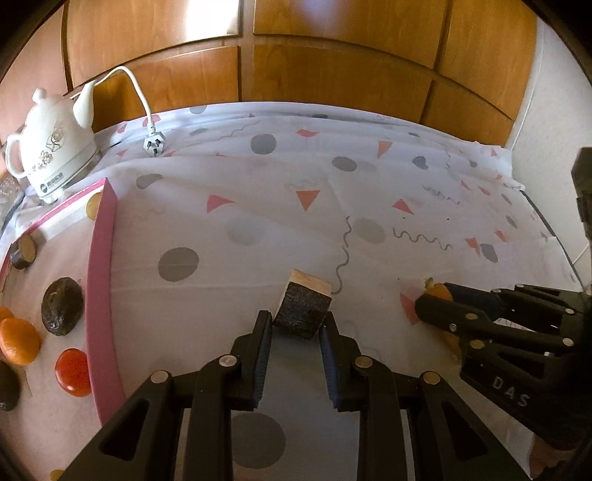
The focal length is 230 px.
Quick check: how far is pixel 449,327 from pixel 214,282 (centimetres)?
14.5 centimetres
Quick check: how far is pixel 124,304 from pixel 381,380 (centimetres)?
15.1 centimetres
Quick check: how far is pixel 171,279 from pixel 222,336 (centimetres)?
5.4 centimetres
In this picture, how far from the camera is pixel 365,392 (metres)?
0.064 metres
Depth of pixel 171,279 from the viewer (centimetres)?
13.4 centimetres
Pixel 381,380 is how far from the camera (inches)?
2.6 inches
